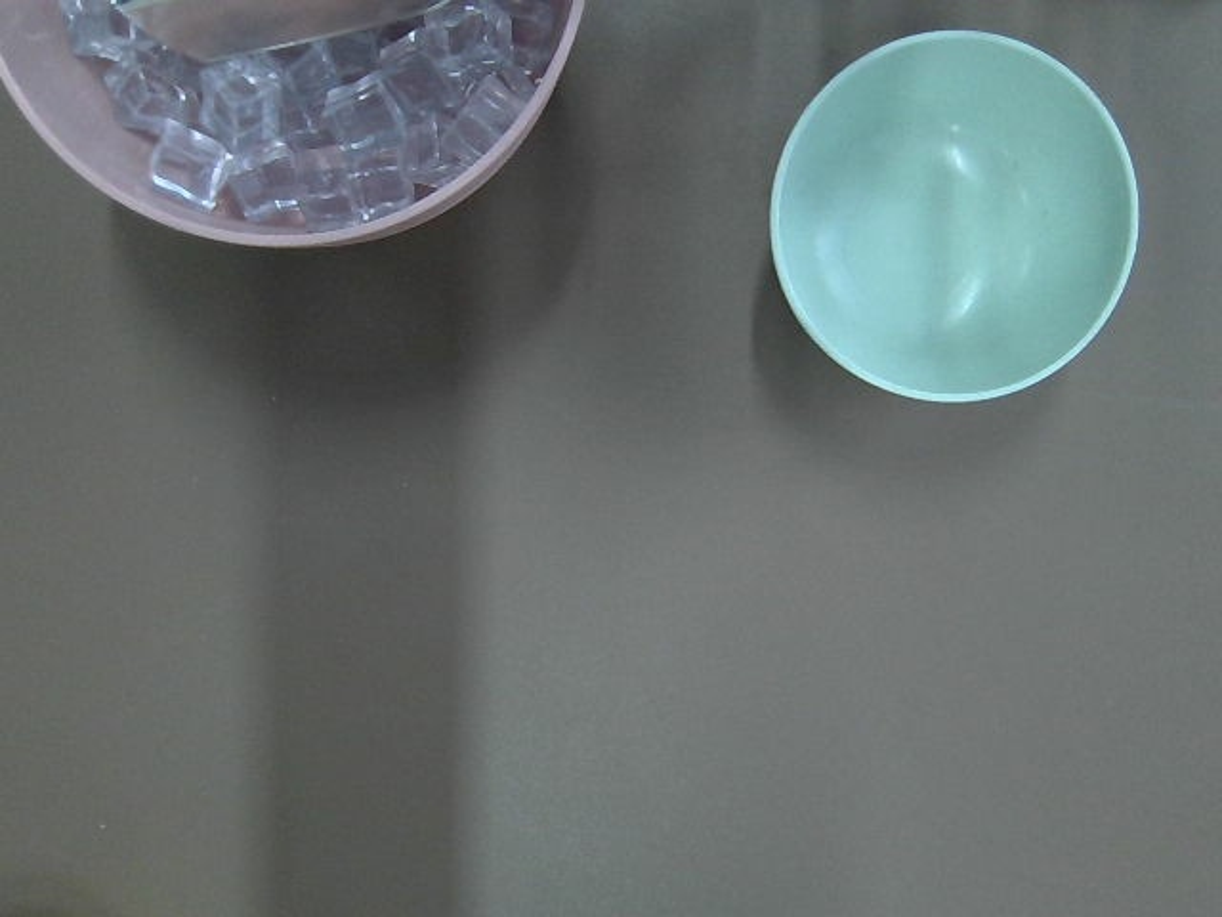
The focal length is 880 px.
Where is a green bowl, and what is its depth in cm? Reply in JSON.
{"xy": [951, 213], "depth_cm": 37.5}
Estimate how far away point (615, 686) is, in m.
0.385
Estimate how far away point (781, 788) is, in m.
0.388
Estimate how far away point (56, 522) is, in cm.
37.9
